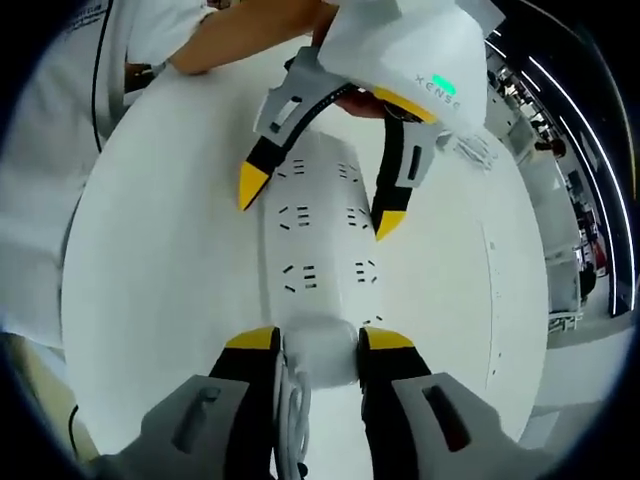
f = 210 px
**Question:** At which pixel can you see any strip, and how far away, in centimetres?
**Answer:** (320, 231), 15.0 centimeters

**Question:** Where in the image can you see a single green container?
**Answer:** There isn't a single green container in this view.

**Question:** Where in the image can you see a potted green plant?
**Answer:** No potted green plant in view, so I can't say.

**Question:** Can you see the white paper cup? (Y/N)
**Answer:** N

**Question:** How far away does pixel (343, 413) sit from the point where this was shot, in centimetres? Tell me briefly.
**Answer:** The camera sees pixel (343, 413) at a depth of 14.1 centimeters.

